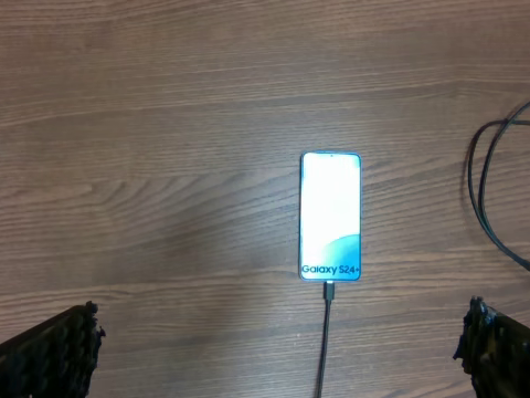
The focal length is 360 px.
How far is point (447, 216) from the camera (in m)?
0.463
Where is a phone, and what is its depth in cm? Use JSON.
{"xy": [330, 169], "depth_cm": 44.9}
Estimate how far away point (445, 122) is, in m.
0.475
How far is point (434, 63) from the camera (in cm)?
48.2
